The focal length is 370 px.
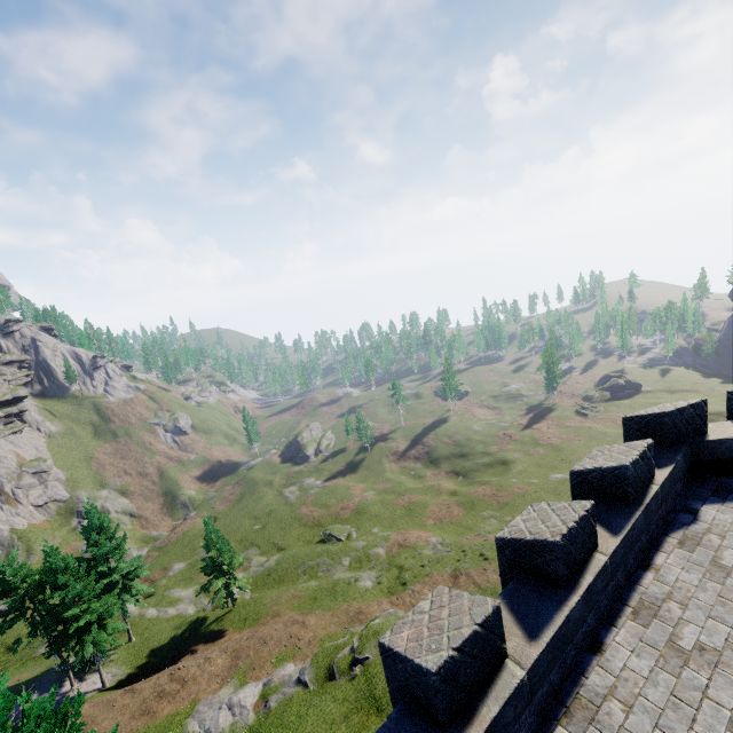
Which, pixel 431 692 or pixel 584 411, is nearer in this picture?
pixel 431 692

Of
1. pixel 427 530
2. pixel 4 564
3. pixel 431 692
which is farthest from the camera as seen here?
pixel 427 530

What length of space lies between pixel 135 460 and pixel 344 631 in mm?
66744

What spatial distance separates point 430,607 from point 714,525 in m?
7.01

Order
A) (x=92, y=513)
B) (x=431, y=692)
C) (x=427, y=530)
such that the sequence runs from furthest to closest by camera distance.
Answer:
(x=427, y=530) > (x=92, y=513) > (x=431, y=692)

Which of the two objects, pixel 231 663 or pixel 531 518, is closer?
pixel 531 518

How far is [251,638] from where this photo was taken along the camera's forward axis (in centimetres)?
3212

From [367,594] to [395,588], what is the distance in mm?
2945

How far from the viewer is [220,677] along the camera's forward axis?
28812 mm

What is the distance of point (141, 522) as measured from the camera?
68500 mm

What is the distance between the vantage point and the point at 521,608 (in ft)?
19.0

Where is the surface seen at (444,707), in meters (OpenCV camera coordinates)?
(0.94, 4.08, 4.39)

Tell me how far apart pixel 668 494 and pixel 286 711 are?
25486 mm

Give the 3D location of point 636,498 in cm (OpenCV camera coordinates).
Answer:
(561, 275, 762)

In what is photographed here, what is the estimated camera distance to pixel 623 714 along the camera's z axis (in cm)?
511

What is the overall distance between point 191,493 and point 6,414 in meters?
35.6

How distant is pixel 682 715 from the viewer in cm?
495

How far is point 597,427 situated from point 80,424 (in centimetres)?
10693

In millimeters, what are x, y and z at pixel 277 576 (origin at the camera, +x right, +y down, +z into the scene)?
(-10815, 25608, 44656)

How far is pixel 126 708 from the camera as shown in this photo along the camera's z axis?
89.3 feet

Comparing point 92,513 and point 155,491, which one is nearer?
point 92,513

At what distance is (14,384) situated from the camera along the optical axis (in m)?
75.2

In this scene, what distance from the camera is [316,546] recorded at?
4928 centimetres
